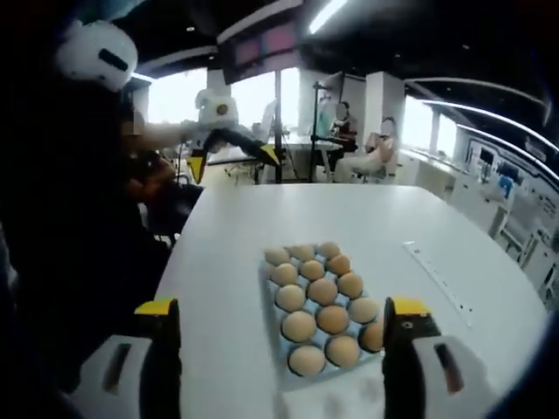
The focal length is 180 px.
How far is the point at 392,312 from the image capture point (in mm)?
80

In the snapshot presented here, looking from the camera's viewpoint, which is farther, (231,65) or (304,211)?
(231,65)

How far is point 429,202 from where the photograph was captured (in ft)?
2.20

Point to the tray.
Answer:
(267,292)

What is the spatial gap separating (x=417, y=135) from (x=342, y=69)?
2.73 meters

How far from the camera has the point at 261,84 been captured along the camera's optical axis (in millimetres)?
3448

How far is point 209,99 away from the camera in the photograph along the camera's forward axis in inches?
10.25

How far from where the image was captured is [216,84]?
3.31m

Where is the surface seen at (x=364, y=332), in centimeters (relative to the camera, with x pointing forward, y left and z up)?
(18.4, -10.8, -15.4)

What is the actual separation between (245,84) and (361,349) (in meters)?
4.63

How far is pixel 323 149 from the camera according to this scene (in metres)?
2.14

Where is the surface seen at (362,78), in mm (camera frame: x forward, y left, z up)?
(3526, -2144, 3599)

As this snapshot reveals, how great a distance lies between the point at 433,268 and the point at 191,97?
4.88m

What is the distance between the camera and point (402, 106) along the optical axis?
10.706 feet

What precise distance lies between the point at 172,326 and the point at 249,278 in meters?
0.24

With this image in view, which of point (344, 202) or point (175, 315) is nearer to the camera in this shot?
point (175, 315)

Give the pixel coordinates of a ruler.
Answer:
(438, 281)

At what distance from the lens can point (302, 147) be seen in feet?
6.69

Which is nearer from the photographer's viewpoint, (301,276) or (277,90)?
(301,276)
